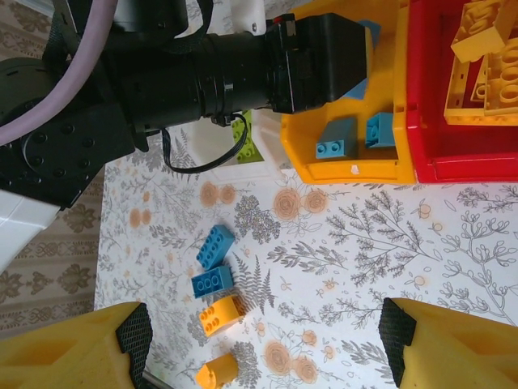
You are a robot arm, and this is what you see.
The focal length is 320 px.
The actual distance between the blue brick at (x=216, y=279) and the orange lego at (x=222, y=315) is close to 5.4 cm.
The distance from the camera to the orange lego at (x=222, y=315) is 41.1 cm.
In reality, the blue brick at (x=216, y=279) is 3.0 cm wide.
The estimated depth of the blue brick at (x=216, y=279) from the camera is 44.9 cm.
